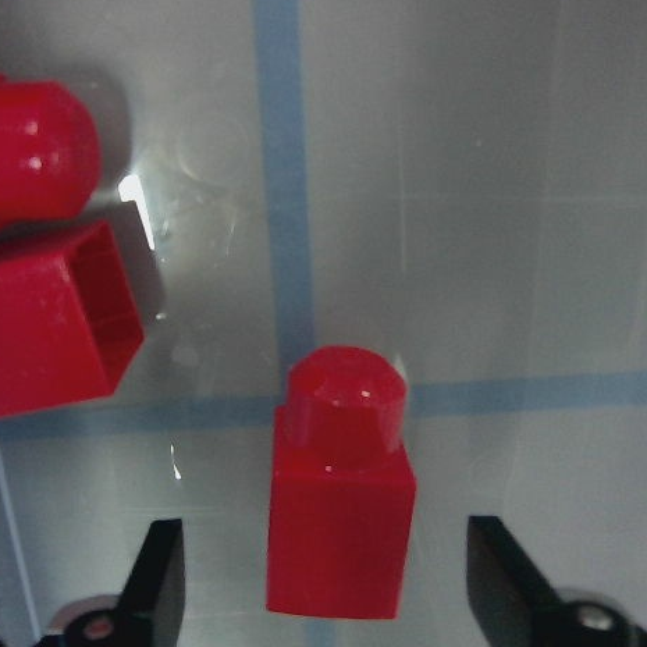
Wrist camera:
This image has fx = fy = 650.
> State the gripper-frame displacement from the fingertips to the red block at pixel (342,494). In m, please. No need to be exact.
0.00 to the right; 0.02 up; 0.02 back
